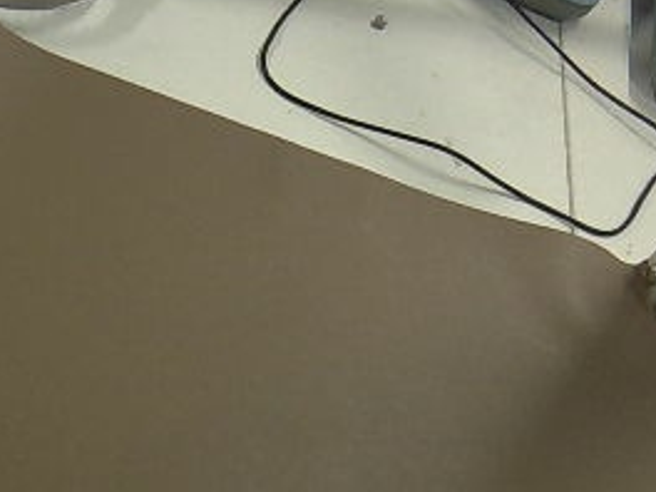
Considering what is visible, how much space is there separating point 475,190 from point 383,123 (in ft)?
0.219

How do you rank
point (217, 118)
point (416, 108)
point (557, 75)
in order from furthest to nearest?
point (557, 75), point (416, 108), point (217, 118)

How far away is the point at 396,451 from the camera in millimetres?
400

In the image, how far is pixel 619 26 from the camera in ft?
2.886

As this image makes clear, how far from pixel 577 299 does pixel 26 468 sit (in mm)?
249

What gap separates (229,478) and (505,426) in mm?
115

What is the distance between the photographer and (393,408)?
413mm

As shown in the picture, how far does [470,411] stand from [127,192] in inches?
5.90

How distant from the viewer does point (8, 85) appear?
442 millimetres

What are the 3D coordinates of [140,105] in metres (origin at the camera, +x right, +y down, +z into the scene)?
(-0.075, -0.056, 0.464)

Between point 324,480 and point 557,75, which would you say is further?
point 557,75

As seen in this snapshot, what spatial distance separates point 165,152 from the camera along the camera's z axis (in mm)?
453

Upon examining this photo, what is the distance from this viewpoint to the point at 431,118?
72.3 centimetres

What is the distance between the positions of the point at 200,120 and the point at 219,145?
1.4 cm

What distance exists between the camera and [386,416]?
40.9 cm

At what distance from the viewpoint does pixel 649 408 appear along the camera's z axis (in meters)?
0.465

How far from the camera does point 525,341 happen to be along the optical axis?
0.463 metres

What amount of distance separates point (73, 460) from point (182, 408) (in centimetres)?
4.4

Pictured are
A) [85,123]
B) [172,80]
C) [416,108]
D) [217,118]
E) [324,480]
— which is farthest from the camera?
[416,108]

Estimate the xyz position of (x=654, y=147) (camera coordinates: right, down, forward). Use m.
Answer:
(0.210, -0.062, 0.795)

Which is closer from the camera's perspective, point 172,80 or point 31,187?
point 31,187

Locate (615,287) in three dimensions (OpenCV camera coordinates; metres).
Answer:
(0.119, 0.018, 0.502)
